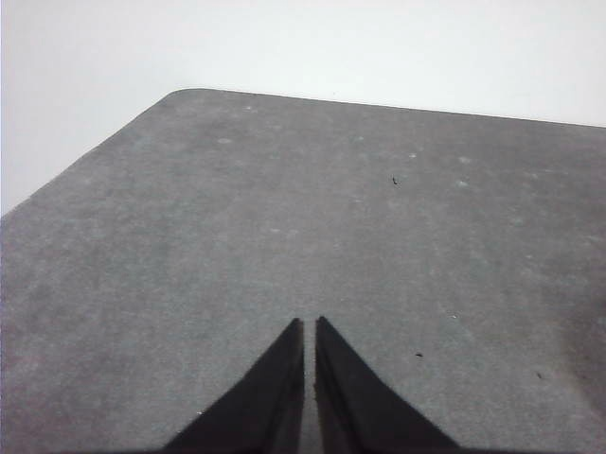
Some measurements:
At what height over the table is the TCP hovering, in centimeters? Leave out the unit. 11.7
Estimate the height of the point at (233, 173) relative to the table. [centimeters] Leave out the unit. 0.0
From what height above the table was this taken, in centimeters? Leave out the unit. 20.9
